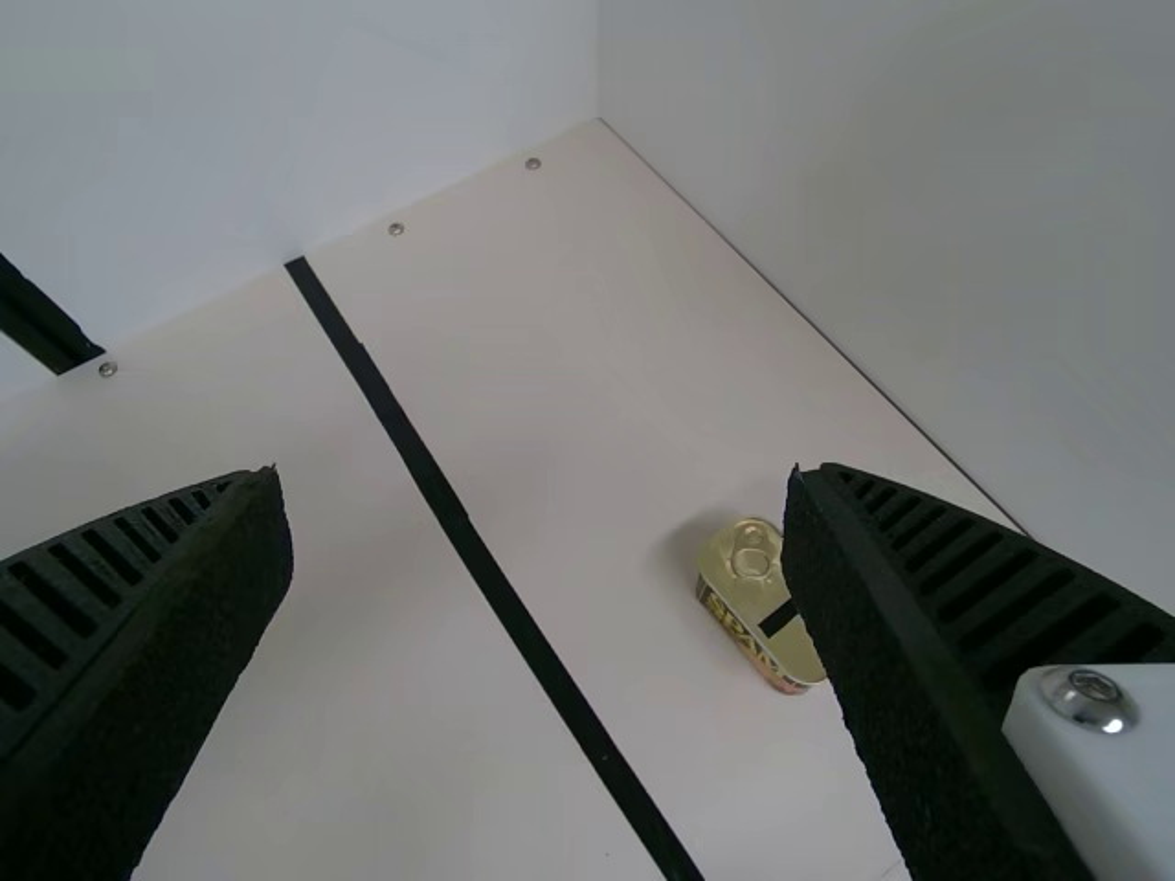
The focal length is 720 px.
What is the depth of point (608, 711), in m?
0.43
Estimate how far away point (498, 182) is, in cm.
65.1
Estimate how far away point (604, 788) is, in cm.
41.2
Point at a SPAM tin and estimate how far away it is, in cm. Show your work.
Location: (759, 595)
Edges: (726, 524), (779, 689)
Size in the image = sqrt((779 - 726)^2 + (689 - 524)^2) = 173 px
Actual size ≈ 10.0 cm
Depth = focal length * actual size / size in the image = 720 * 10.0 / 173 = 41.6 cm
